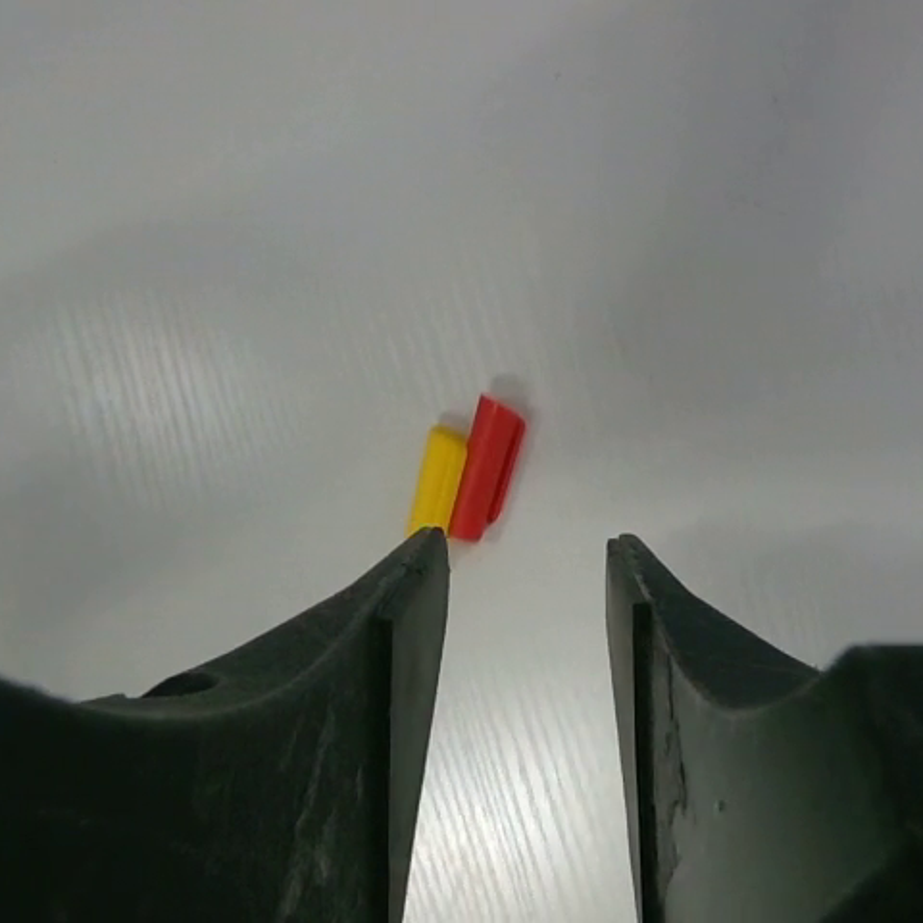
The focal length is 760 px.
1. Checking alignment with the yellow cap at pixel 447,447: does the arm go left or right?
Left
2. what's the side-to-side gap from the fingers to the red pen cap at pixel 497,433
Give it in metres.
0.014 m to the left
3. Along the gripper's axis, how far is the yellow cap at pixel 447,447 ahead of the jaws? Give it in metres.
About 0.056 m
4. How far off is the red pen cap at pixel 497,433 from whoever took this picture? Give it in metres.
About 0.214 m
